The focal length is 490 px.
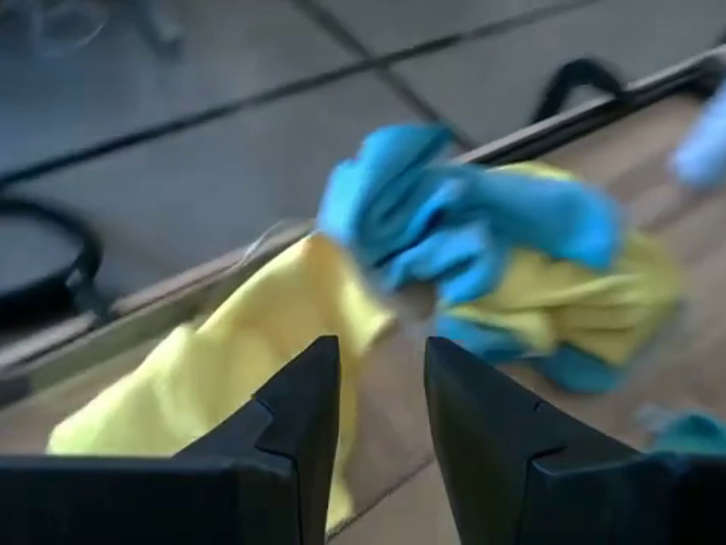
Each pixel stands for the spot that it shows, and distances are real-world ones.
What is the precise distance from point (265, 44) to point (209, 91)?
0.43 meters

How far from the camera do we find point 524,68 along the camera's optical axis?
2.31 metres

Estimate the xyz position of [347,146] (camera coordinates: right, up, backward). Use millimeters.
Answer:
(-63, 482, -1875)

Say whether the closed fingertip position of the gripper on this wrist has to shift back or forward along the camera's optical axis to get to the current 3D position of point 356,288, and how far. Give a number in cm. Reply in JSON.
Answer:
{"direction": "forward", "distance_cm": 19.4}

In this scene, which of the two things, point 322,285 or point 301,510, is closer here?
point 301,510

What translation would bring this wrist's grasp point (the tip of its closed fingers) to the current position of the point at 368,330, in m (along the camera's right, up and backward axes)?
(-0.003, -0.016, -0.193)

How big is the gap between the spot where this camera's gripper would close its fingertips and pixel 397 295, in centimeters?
30.9

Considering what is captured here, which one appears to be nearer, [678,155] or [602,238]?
[602,238]

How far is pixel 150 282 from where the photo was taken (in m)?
1.42

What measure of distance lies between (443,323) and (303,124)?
1.68 m

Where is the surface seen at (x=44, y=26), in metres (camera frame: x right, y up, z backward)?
(-1.448, 1.118, -2.155)

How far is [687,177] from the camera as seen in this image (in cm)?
54.4

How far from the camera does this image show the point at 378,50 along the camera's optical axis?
2301mm

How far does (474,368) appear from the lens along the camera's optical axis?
86mm

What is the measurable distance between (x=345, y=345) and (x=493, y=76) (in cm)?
222.5

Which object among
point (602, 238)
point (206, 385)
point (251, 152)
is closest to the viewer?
point (206, 385)

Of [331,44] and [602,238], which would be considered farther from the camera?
[331,44]

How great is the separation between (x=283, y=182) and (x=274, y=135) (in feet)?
0.86

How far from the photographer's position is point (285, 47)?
2237 millimetres

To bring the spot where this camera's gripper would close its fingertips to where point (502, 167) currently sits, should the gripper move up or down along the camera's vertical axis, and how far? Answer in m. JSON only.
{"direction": "up", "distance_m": 0.129}

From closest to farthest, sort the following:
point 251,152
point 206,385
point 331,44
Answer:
point 206,385 < point 251,152 < point 331,44

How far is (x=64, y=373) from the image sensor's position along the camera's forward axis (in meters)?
0.34

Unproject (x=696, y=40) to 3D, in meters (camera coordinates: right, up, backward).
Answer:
(1.745, 1.217, -2.623)

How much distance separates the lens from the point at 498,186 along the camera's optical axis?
0.39m

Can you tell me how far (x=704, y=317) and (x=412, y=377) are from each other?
0.895 ft

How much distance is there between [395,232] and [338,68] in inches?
78.33

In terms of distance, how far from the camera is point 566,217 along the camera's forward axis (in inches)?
15.14
